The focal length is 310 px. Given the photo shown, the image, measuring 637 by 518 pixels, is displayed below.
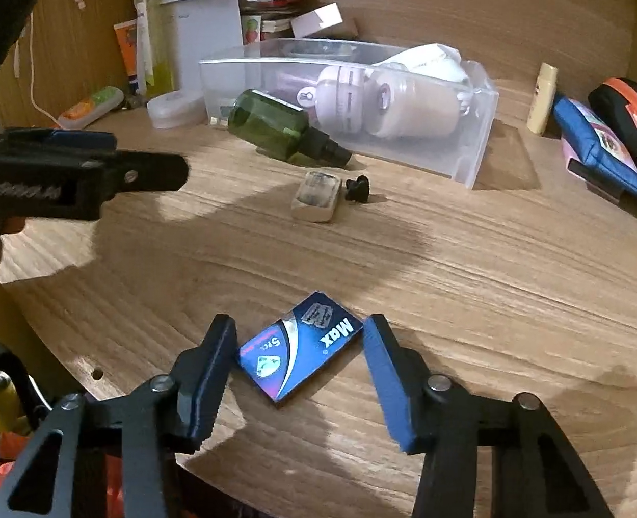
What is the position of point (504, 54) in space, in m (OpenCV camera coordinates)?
(0.269, -0.279, 0.314)

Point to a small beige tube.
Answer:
(542,98)

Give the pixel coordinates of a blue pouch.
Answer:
(603, 151)

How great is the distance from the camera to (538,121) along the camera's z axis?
318 mm

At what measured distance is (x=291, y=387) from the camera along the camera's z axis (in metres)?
0.106

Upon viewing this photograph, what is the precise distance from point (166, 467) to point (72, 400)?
0.037 m

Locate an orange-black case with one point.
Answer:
(634, 121)

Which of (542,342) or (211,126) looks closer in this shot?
(542,342)

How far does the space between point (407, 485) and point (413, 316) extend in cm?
7.5

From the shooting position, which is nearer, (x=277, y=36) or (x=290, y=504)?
(x=290, y=504)

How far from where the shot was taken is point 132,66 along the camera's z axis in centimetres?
37.9

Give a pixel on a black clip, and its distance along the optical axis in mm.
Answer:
(357,188), 191 mm

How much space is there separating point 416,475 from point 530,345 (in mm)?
84

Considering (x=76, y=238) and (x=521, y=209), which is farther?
(x=521, y=209)

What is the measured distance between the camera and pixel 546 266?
0.160 meters

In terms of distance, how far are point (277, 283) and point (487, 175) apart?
0.670 feet

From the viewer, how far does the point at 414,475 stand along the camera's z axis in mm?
87

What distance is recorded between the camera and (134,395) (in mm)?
66

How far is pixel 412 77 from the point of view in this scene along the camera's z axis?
0.180m

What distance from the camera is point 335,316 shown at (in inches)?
4.98

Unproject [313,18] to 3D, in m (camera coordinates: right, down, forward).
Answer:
(-0.001, -0.314, 0.325)
